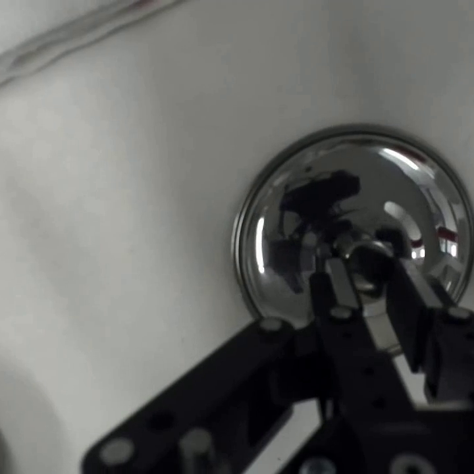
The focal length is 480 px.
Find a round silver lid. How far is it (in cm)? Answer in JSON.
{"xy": [359, 189], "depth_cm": 17.8}
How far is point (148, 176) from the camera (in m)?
0.177
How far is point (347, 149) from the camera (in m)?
0.176
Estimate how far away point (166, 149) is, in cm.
17.5
